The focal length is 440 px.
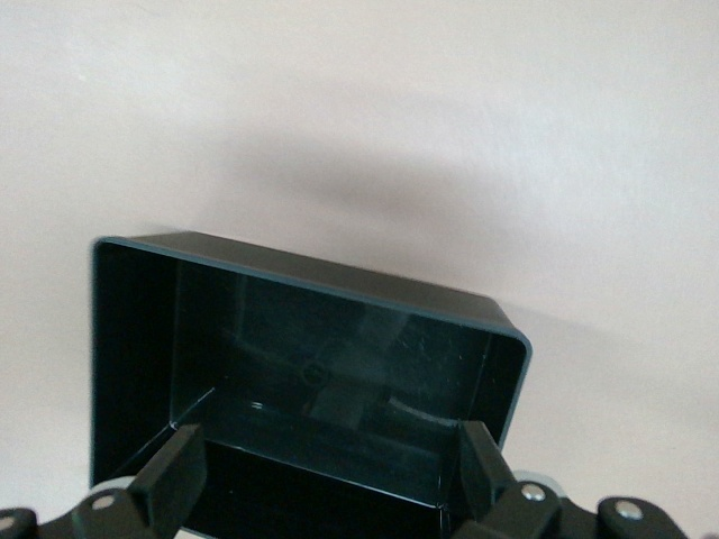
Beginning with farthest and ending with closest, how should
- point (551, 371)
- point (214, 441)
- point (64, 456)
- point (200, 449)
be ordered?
point (64, 456), point (214, 441), point (551, 371), point (200, 449)

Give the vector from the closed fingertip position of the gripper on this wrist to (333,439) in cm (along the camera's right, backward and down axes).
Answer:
(-1.9, -27.8, 11.2)

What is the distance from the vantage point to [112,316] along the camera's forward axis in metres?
0.342

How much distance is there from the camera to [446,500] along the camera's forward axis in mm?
421

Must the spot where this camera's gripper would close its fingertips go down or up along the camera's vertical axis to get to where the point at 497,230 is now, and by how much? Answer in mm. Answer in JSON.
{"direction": "up", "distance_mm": 94}

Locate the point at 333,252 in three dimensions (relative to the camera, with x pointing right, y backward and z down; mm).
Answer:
(-27, -403, -18)

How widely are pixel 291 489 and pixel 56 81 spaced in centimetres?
45.6

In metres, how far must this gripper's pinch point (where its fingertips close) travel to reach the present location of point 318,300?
0.252

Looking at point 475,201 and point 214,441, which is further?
point 214,441

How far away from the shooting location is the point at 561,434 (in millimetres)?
396

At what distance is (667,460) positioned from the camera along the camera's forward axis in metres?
0.381

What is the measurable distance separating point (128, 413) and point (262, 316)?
0.144 m

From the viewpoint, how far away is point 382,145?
1.220ft

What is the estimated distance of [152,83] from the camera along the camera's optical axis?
401mm

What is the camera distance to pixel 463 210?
370 millimetres

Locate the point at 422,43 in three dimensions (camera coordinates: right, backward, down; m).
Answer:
(0.049, -0.348, -0.184)

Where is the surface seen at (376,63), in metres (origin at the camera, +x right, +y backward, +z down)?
(0.012, -0.358, -0.172)

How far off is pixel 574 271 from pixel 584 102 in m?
0.134

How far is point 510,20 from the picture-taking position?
0.332 meters

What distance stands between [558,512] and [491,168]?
302 millimetres

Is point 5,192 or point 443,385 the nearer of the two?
point 443,385

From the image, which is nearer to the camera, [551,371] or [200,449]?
[200,449]

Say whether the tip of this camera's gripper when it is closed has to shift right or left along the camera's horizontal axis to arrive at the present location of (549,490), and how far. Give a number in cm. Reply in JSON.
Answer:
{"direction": "right", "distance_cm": 5.6}

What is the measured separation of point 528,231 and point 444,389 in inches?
6.41

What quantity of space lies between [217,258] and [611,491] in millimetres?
404

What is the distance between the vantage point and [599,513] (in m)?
0.098

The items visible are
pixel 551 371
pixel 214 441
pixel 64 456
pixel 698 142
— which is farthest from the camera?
pixel 64 456
